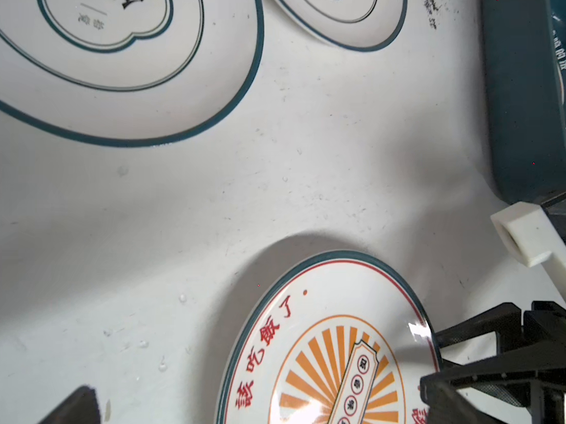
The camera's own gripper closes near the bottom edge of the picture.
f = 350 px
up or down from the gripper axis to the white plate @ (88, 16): up
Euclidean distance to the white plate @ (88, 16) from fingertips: 0.193m
